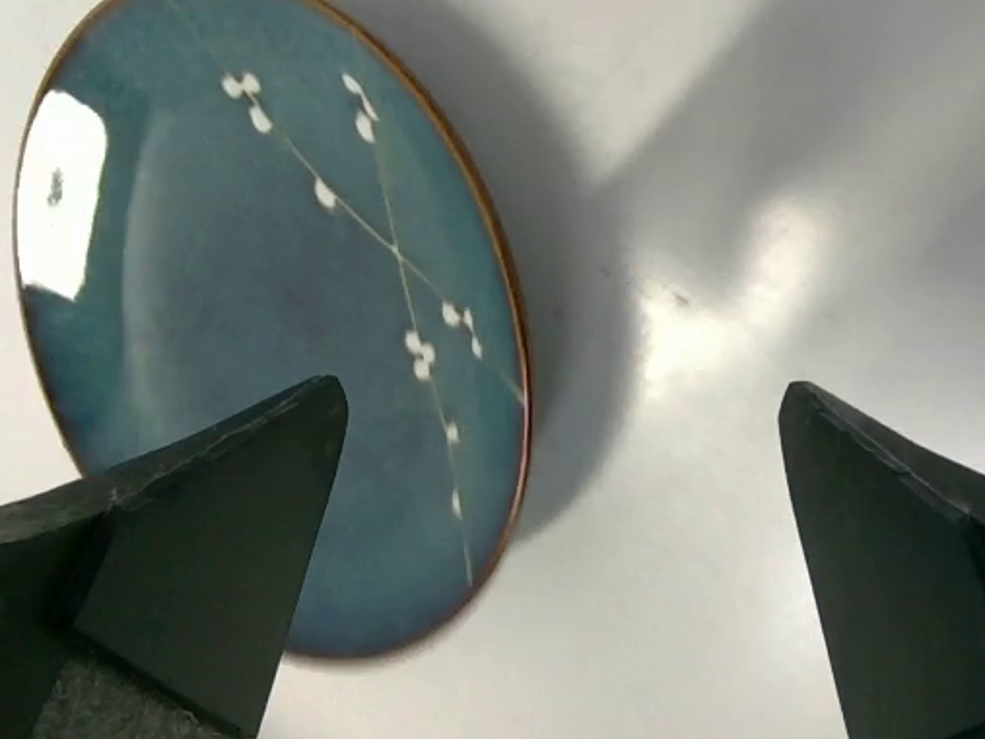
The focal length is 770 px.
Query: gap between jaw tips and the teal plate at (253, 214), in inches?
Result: About 5.8in from the teal plate at (253, 214).
